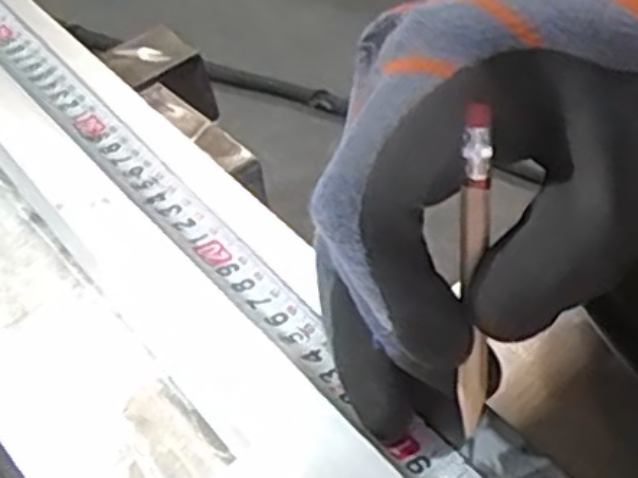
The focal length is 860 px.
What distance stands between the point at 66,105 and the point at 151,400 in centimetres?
13.2

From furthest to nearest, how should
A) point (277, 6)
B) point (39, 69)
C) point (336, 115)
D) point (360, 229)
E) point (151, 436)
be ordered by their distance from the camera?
point (277, 6), point (336, 115), point (39, 69), point (151, 436), point (360, 229)

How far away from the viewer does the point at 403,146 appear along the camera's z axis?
19.8 centimetres

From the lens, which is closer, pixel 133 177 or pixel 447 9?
pixel 447 9

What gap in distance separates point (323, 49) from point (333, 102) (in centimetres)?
26.8

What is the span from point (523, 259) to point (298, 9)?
5.505 feet

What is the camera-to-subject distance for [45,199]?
0.42m

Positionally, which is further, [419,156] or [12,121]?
[12,121]

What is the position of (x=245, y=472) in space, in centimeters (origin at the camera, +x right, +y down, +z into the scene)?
(-2.5, 7.9, 29.0)

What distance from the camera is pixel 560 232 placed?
0.20 m

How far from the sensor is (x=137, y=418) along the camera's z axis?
33.8cm

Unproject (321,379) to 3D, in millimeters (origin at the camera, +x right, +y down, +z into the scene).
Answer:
(1, 43, 261)

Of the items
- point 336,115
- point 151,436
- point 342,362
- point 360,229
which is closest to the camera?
point 360,229

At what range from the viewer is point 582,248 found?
19.7cm

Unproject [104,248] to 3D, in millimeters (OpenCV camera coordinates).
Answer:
(-97, 4, 392)

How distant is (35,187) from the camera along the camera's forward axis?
423 mm

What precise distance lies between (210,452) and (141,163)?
115 mm

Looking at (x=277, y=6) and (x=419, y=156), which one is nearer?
(x=419, y=156)

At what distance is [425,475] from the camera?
0.24 meters

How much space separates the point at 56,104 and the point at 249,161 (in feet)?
0.51

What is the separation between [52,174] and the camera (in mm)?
418

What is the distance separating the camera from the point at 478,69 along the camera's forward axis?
0.661ft
